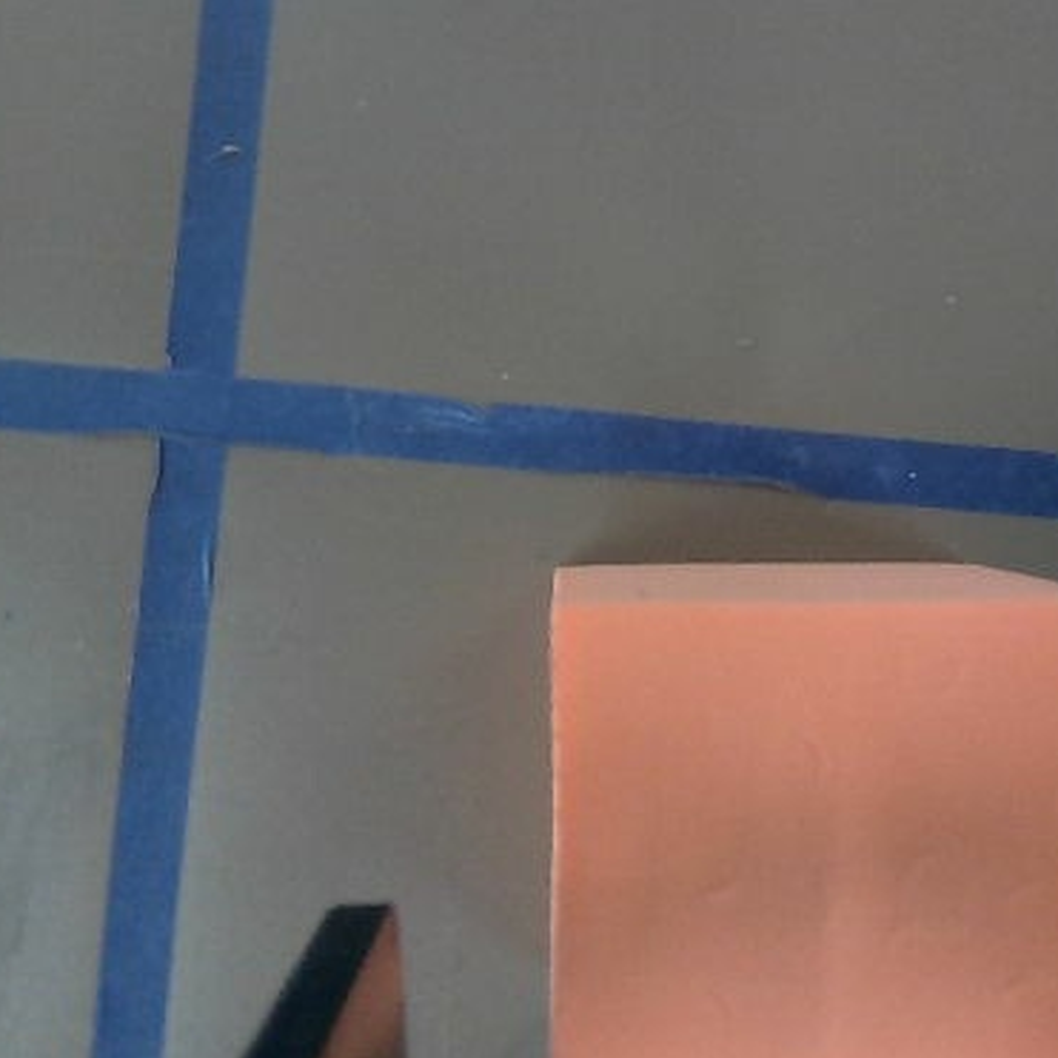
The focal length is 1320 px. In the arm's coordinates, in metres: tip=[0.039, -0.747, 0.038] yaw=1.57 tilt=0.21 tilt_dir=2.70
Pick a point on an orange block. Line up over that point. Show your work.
Orange block: pixel (839, 819)
Spot straight below the gripper: (794, 928)
Offset right in the picture ≈ 0.001 m
Offset up in the picture ≈ 0.018 m
Picture right, in the arm's axes = (cos(yaw), sin(yaw)) = (cos(1.57), sin(1.57)) = (0.001, 1.000)
Picture up, in the arm's axes = (-sin(yaw), cos(yaw)) = (-1.000, 0.001)
Move = offset right × picture right + offset up × picture up = 0.001 × (0.001, 1.000) + 0.018 × (-1.000, 0.001) = (-0.018, 0.001) m
New position = tip + move = (0.039, -0.747) + (-0.018, 0.001) = (0.021, -0.746) m
Length of the move = √((-0.018)² + 0.001²) = 0.018 m
Lined up to begin with (within 0.02 m)? 0.018 < 0.02, so yes
